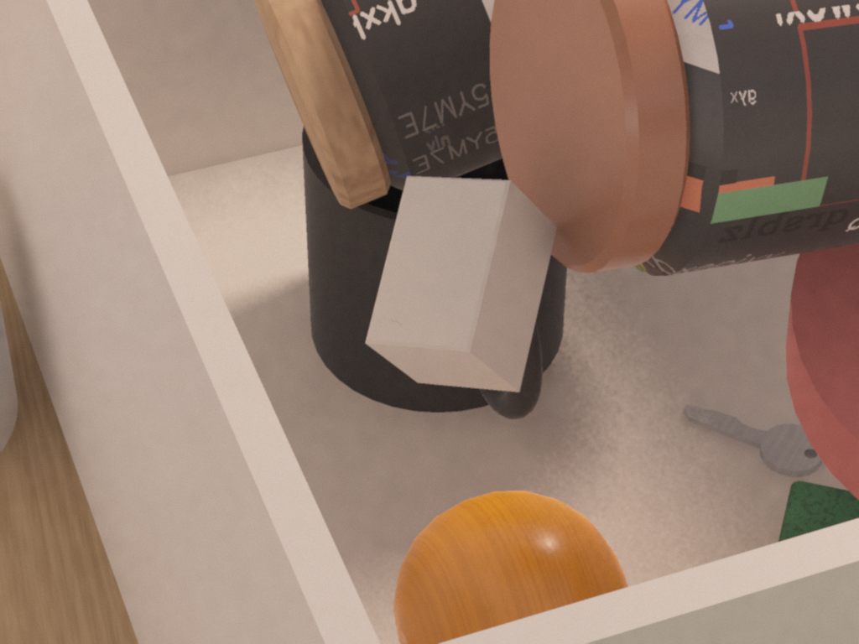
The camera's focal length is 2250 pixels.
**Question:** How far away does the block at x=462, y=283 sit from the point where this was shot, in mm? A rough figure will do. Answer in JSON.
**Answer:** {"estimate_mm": 486}

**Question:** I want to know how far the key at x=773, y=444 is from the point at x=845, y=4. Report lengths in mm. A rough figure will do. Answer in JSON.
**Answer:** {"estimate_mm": 234}

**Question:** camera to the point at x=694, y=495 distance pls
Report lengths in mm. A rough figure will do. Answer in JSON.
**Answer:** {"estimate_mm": 677}

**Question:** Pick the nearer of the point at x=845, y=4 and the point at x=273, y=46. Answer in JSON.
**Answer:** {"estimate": "point at x=845, y=4"}

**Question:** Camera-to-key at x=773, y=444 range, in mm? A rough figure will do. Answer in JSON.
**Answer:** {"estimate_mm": 689}

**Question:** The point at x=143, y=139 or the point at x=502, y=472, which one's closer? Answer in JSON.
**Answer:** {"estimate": "point at x=143, y=139"}

